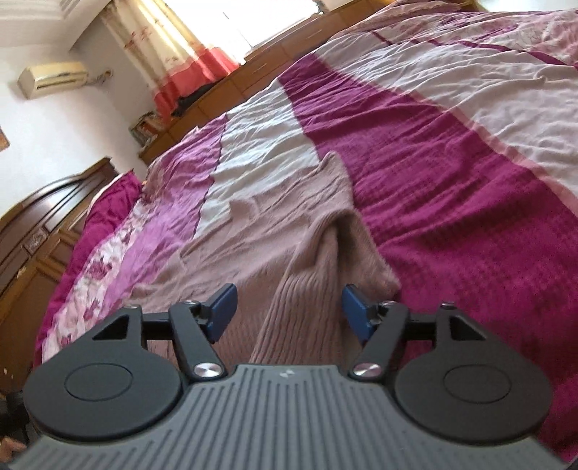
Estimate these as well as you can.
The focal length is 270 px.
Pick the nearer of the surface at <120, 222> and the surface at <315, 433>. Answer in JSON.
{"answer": "surface at <315, 433>"}

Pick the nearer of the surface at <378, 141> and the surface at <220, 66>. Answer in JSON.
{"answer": "surface at <378, 141>"}

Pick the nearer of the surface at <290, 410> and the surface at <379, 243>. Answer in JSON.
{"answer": "surface at <290, 410>"}

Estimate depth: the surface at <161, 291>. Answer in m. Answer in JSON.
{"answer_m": 0.39}

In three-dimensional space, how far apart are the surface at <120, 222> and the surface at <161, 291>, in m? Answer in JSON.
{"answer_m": 1.00}

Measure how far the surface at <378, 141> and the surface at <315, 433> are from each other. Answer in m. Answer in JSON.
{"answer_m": 0.34}

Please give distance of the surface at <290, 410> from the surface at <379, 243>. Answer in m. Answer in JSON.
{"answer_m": 0.19}

